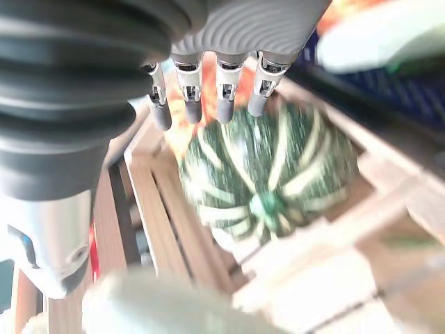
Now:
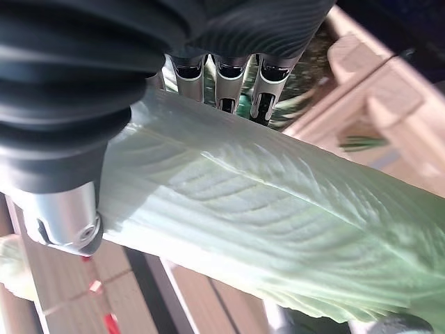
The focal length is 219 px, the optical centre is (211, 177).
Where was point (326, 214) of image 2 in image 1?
out of view
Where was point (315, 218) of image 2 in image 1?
out of view
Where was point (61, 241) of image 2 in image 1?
on the gripper
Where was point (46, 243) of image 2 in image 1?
on the gripper
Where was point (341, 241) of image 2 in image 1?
out of view
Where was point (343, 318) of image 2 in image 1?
out of view
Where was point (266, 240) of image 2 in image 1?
out of view
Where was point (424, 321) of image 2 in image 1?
out of view
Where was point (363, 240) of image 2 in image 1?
out of view
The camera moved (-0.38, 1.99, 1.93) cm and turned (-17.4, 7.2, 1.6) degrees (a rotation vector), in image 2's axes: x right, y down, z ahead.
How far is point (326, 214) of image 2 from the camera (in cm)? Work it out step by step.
Same point in image 1: out of view, so can't triangulate
Depth by eye ≈ 11.1 cm
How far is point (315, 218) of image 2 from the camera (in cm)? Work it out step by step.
Same point in image 1: out of view, so can't triangulate
Depth by eye ≈ 11.1 cm
